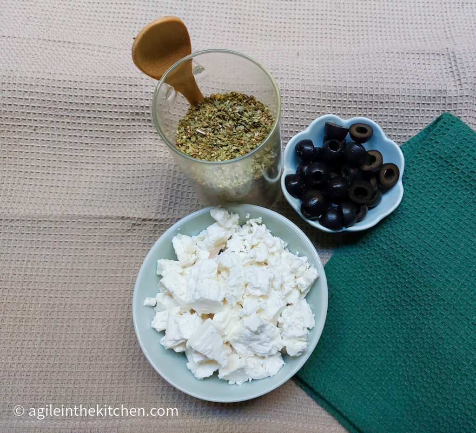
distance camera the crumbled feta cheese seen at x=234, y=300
16.0in
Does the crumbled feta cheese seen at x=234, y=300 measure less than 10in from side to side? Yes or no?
yes
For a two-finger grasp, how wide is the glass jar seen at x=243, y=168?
3.1in
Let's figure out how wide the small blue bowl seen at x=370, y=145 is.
3.5in
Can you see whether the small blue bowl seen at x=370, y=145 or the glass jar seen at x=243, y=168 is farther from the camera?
the small blue bowl
